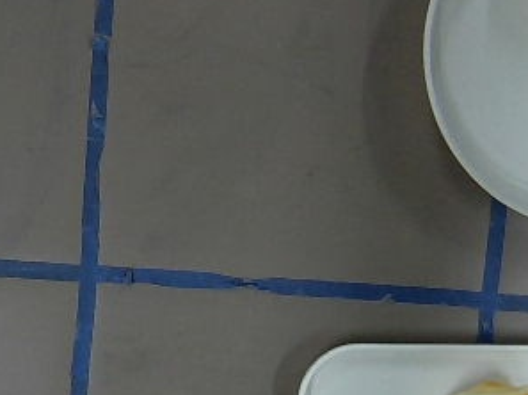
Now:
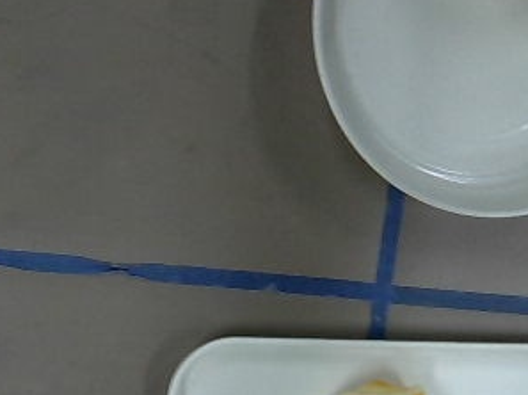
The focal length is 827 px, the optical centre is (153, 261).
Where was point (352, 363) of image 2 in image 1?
[465, 366]
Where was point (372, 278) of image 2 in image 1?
[479, 287]
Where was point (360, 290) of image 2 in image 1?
[468, 299]
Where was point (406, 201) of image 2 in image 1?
[508, 216]
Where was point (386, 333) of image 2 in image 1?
[494, 338]
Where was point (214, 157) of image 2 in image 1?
[333, 180]
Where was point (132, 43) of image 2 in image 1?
[258, 81]
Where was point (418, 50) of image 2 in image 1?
[517, 78]
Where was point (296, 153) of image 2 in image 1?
[407, 175]
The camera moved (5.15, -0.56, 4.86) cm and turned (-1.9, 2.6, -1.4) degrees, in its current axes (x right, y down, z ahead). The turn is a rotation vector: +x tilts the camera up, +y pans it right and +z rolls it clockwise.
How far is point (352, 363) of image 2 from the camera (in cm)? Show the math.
Same point in image 1: (465, 366)
Lens distortion: small
Without the rotation = (465, 366) rotated by (1.9, -2.6, 1.4) degrees = (419, 344)
Shift in x = 419 - 352 = 67 px
Pixels from centre = 419 - 153 = 266 px
Depth = (focal length · move right - pixels from centre · move ahead) / shift = (827 · 5.15 - 266 · 4.86) / 67 = (4259.05 - 1292.76) / 67 = 2966.29 / 67 = 44.3 cm
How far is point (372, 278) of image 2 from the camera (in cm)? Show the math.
Same point in image 1: (479, 287)
Lens distortion: small
Without the rotation = (479, 287) rotated by (1.9, -2.6, 1.4) degrees = (436, 267)
Shift in x = 436 - 372 = 64 px
Pixels from centre = 436 - 153 = 283 px
Depth = (focal length · move right - pixels from centre · move ahead) / shift = (827 · 5.15 - 283 · 4.86) / 64 = (4259.05 - 1375.38) / 64 = 2883.67 / 64 = 45.1 cm
